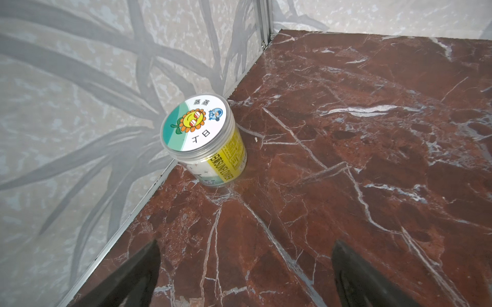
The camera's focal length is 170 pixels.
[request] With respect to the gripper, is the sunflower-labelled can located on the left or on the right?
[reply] left
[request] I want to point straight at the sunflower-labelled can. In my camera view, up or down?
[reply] up
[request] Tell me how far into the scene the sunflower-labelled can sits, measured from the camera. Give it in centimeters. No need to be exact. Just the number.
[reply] 18
